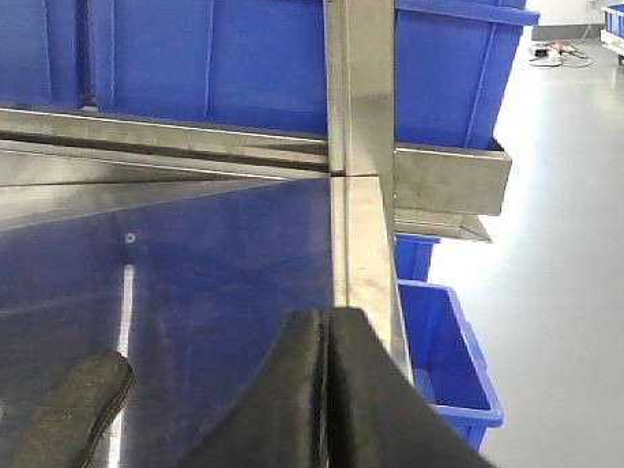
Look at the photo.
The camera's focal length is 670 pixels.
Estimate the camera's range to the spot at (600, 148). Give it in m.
2.83

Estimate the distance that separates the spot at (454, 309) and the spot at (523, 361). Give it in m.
0.53

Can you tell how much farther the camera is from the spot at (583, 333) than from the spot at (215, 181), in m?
1.04

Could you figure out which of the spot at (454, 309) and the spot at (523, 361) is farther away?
spot at (523, 361)

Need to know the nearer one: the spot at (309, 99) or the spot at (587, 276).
spot at (309, 99)

